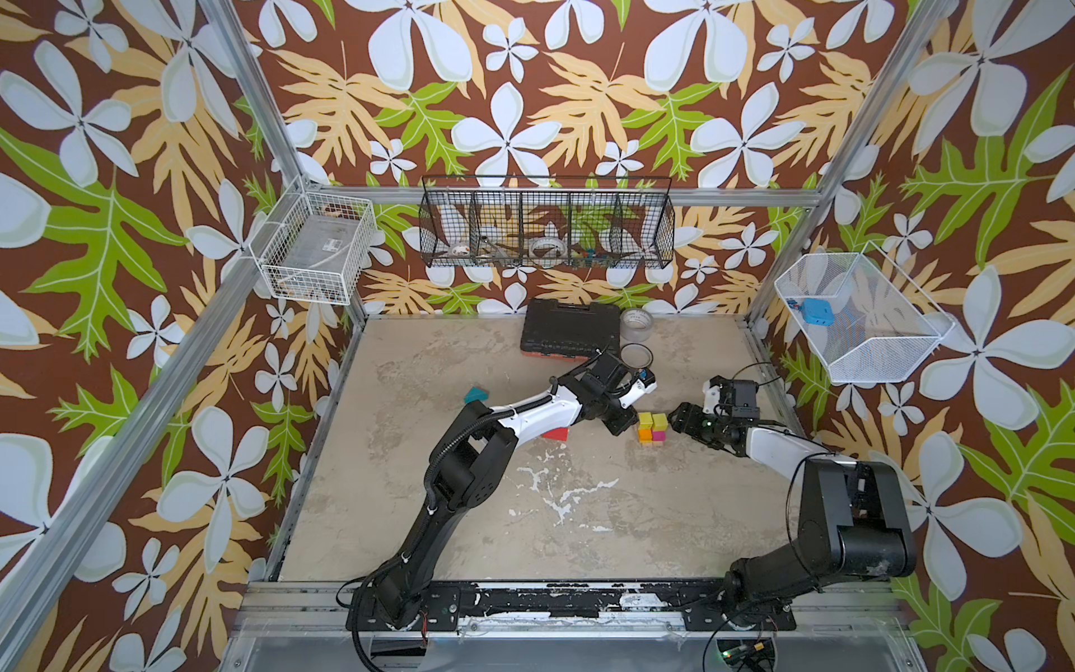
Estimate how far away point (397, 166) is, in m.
0.910
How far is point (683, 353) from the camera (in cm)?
114.9
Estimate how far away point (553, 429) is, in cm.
67.8
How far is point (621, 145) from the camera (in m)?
0.874
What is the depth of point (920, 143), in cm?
72.5
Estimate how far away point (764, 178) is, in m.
0.931
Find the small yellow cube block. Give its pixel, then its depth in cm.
(660, 424), 92.8 cm
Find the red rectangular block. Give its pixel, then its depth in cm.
(561, 434), 98.6 cm
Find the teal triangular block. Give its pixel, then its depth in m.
(474, 393), 1.036 m
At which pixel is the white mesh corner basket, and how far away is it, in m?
(866, 321), 0.829 m
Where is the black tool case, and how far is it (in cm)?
(554, 329), 114.9 cm
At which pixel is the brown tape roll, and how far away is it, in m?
(636, 355), 1.130 m
